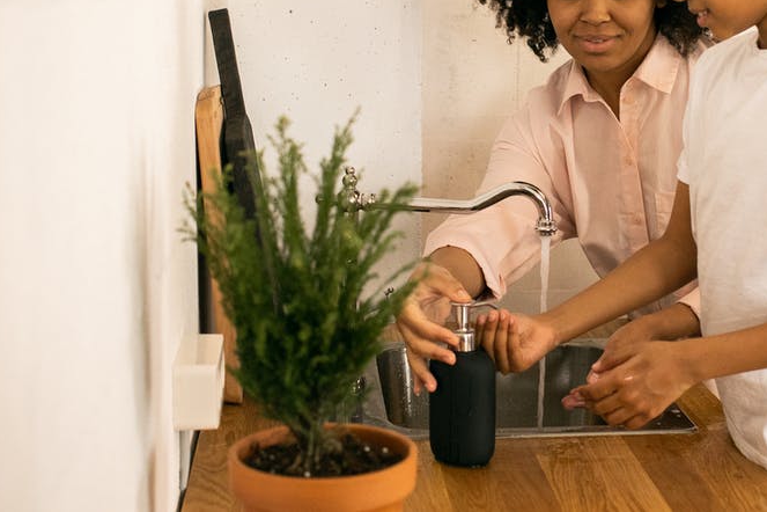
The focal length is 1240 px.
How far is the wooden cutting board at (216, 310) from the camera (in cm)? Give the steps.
Edge pixels: (206, 87), (228, 402)
True span ≈ 32.5 cm
Apparent span = √((228 − 206)² + (402 − 87)²) = 316 px
Depth = focal length × true span / apparent span = 1240 × 32.5 / 316 = 127.5 cm
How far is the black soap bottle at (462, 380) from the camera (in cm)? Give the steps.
Edge pixels: (463, 304), (463, 468)
True span ≈ 16.9 cm
Apparent span = 468 − 304 = 164 px
Depth = focal length × true span / apparent span = 1240 × 16.9 / 164 = 127.8 cm
